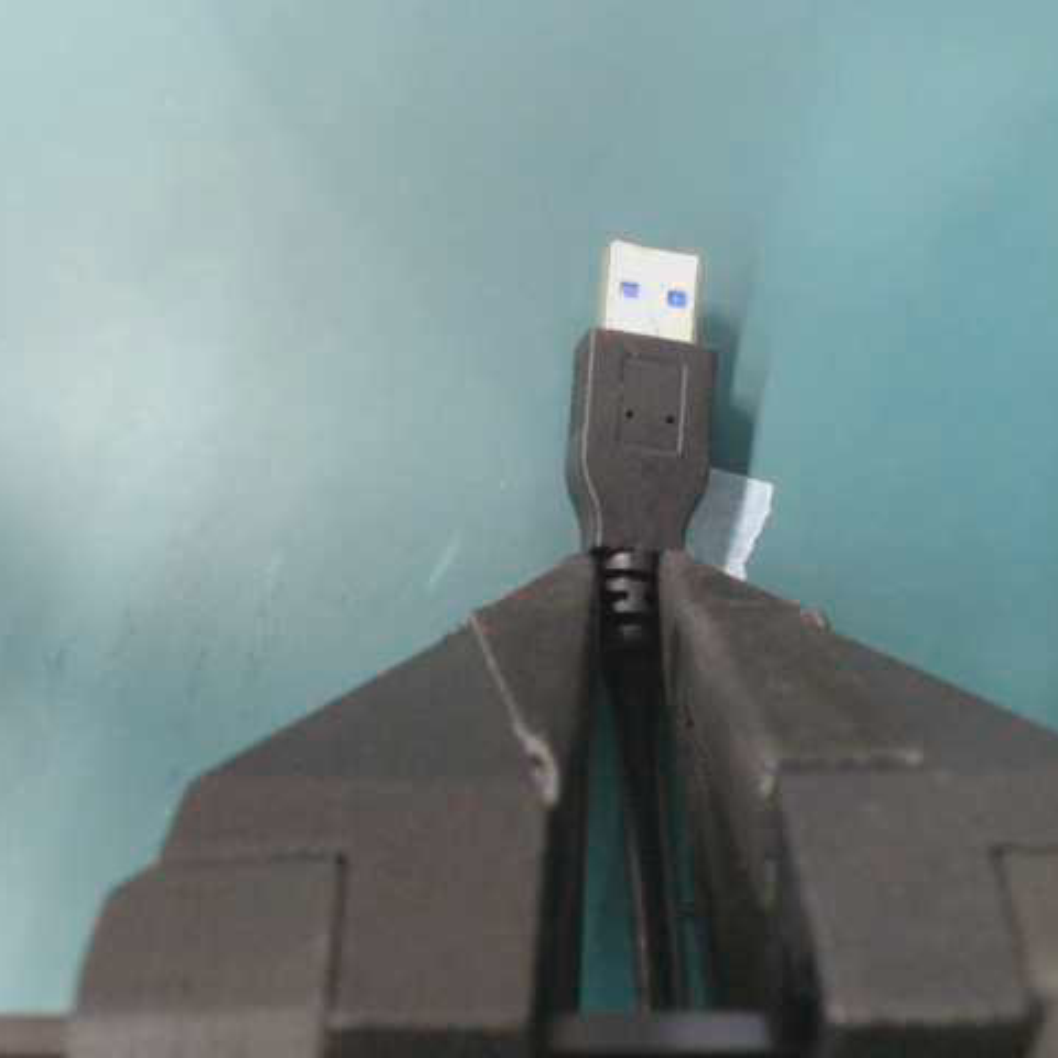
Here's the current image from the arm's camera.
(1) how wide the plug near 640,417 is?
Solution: 1.5 cm
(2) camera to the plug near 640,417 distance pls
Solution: 15.9 cm
